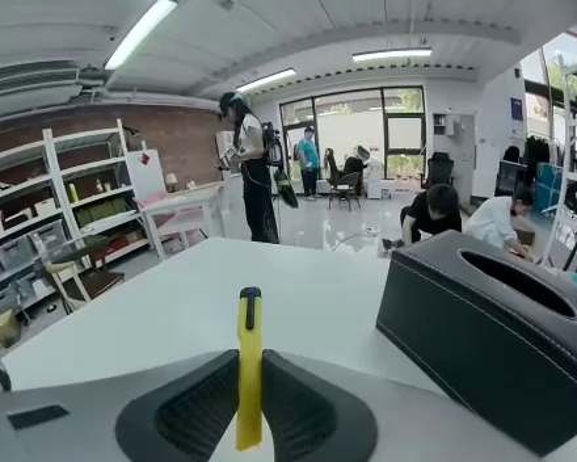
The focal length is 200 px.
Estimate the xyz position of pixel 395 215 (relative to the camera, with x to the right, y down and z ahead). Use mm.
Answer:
(1809, -281, 3277)

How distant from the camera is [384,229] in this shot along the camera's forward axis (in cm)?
277.4

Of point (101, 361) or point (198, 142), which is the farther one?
point (198, 142)

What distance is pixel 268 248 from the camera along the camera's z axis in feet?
1.457

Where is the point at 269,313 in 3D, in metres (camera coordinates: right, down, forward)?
(-0.023, 0.109, 0.248)

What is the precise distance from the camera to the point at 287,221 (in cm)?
345.9

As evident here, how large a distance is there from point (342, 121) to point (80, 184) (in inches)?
216.90

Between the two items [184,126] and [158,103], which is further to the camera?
[184,126]

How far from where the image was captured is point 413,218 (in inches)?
67.33

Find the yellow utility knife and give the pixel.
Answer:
[249, 360]

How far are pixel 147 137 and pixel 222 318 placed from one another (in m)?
4.257

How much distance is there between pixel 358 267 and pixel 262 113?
19.291ft

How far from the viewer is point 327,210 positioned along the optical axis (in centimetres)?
379.8

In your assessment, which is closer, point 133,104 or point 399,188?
point 133,104

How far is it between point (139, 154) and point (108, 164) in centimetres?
53.6

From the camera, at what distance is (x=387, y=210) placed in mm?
3556

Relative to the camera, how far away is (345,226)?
2.971 meters

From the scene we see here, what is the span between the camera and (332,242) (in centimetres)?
251.3
